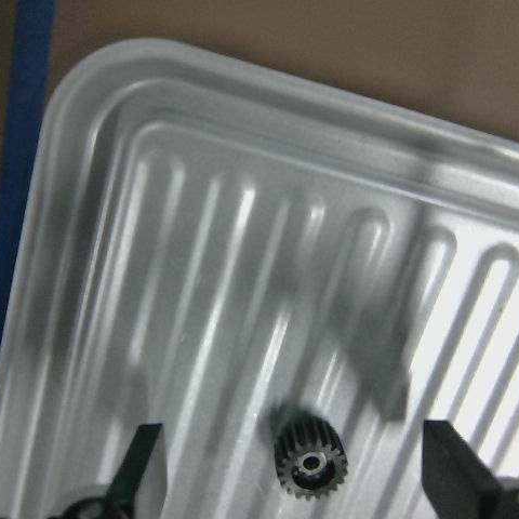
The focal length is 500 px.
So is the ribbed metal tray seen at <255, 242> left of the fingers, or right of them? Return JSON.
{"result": "left"}
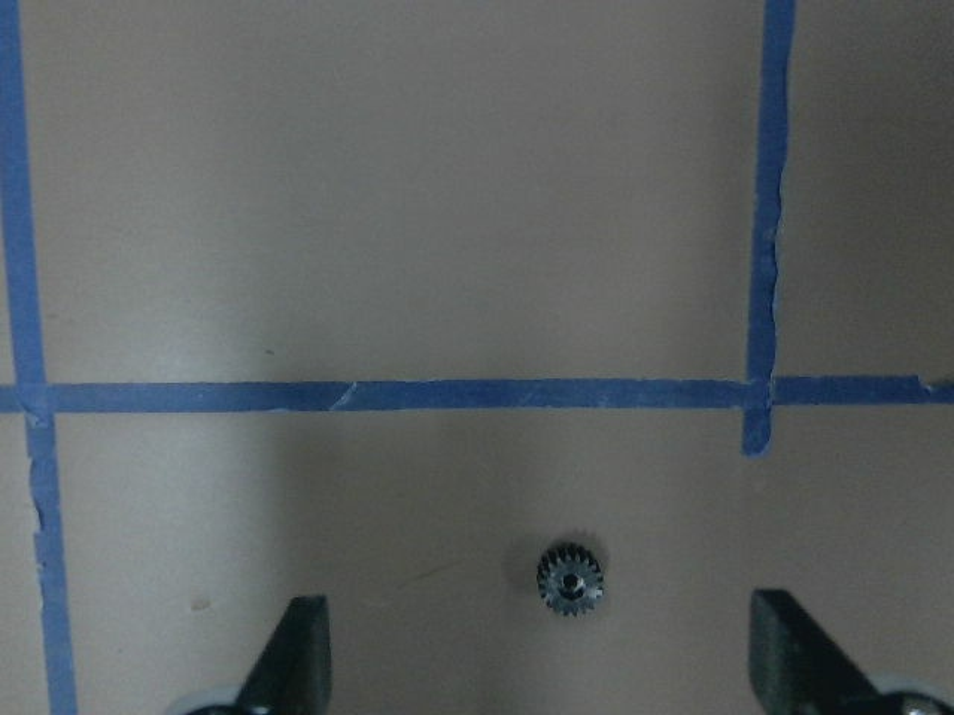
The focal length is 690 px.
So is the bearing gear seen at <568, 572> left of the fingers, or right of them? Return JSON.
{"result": "right"}
